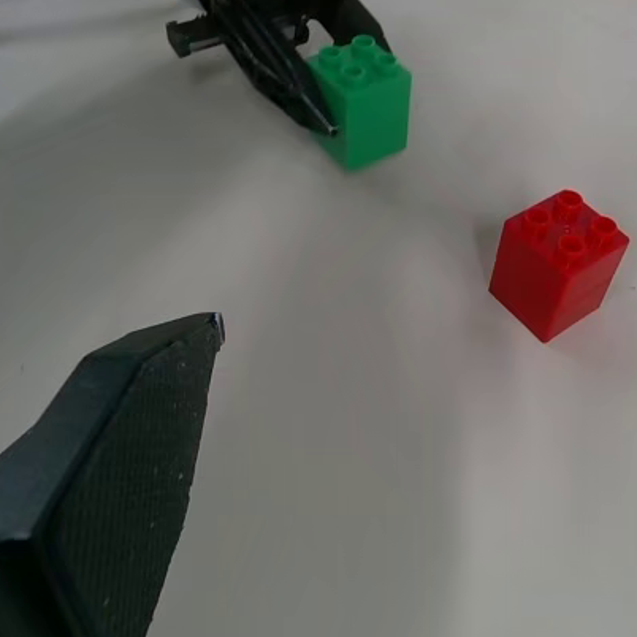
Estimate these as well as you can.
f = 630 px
Q1. Would you mind estimating how wide the red cube is, in m? Round it. Just the number.
A1. 0.05

